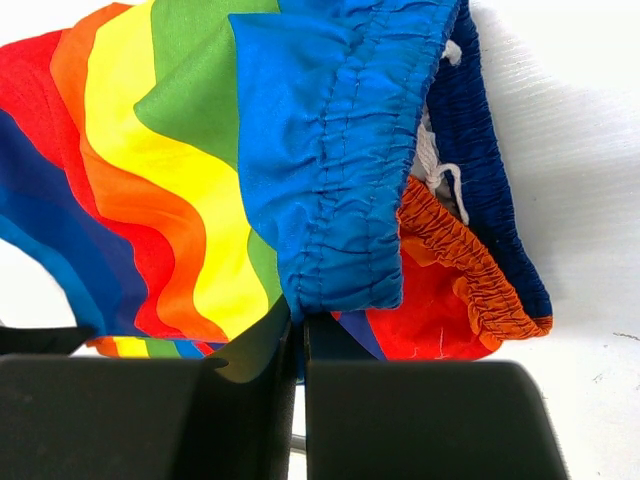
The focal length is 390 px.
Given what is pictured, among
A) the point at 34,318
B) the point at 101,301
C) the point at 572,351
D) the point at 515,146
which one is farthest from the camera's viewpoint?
the point at 34,318

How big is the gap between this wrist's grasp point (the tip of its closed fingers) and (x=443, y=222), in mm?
88

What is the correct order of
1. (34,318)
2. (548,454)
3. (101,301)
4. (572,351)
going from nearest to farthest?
(548,454), (572,351), (101,301), (34,318)

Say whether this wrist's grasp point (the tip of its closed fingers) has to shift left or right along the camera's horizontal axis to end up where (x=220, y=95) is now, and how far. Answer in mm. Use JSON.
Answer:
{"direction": "left", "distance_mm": 37}

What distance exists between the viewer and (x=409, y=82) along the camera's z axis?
12.2cm

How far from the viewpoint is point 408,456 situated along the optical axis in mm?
29

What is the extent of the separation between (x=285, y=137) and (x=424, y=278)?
136 millimetres

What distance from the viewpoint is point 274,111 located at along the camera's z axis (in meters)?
0.131

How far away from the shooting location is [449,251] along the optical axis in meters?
0.204

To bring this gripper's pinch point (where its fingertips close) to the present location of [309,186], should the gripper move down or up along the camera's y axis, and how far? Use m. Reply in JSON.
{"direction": "up", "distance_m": 0.035}

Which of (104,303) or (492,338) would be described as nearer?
(492,338)

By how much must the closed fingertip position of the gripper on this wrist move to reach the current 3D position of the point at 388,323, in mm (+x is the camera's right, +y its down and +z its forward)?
(49, 32, 97)

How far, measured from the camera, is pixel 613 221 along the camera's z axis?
18.7cm

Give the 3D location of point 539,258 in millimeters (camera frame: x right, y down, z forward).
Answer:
(119, 7, 212)

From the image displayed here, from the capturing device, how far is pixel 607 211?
0.186m

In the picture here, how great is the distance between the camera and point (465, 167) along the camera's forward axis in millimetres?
195

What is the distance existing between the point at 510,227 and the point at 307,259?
129 millimetres

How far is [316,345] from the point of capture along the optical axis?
87 millimetres

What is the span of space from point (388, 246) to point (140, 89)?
0.517 feet

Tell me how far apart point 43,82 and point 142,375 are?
1.017 feet

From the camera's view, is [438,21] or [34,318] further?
[34,318]

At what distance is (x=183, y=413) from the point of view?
0.031 metres

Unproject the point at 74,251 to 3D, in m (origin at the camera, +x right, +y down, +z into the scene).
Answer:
(-0.247, 0.005, 0.390)

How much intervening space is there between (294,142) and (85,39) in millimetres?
182

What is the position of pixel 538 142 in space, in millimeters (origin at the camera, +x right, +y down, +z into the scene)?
(104, -49, 185)

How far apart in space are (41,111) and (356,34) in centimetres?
26.1

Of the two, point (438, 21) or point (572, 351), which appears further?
point (572, 351)
